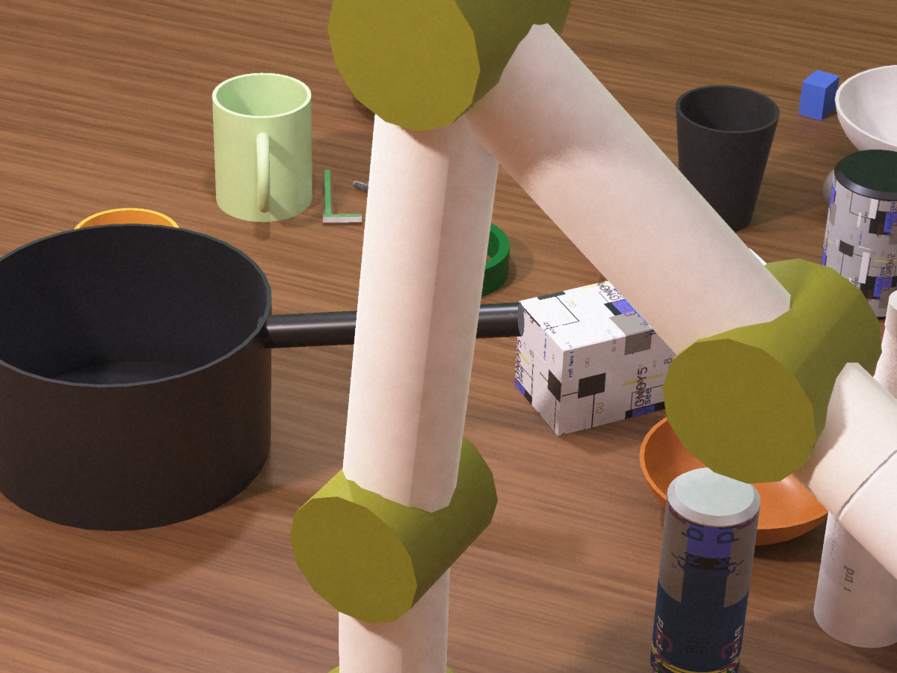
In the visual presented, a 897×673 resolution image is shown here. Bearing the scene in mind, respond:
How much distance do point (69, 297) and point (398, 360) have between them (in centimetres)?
52.7

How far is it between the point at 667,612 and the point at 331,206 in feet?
1.957

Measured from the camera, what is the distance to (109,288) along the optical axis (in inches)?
59.66

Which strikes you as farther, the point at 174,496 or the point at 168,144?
the point at 168,144

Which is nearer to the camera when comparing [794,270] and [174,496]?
[794,270]

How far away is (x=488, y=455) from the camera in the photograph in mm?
1473

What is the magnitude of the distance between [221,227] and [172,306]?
0.680ft

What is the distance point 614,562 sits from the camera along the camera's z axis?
1.379 m

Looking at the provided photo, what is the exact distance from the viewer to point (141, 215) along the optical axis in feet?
5.212

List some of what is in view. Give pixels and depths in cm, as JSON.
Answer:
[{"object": "block", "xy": [818, 95], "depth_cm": 189.0}, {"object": "mug", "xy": [262, 146], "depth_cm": 166.7}]

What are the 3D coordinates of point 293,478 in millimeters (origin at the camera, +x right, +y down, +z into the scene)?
(-104, 95, 1445)

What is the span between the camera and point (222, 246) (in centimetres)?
147.6

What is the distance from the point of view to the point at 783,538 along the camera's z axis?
4.476ft

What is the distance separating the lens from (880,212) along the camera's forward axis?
1575mm

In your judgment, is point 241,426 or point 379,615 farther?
point 241,426

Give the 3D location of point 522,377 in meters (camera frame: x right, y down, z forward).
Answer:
(0.052, 0.029, 1.528)

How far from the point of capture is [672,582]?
1.239m

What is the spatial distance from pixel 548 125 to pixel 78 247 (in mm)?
618
